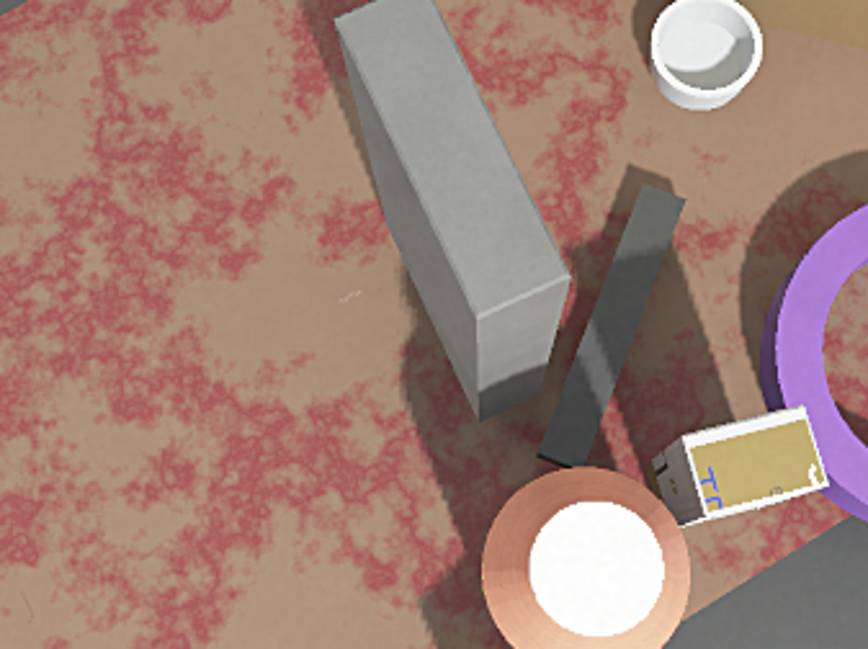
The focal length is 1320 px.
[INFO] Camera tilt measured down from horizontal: 78°
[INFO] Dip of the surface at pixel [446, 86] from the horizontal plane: 0°
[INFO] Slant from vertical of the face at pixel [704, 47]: 90°
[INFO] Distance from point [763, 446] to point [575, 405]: 0.08 m
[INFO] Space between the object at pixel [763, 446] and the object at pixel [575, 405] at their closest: 0.02 m
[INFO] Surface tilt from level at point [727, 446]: 0°
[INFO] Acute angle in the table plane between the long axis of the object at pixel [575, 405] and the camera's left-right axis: 68°
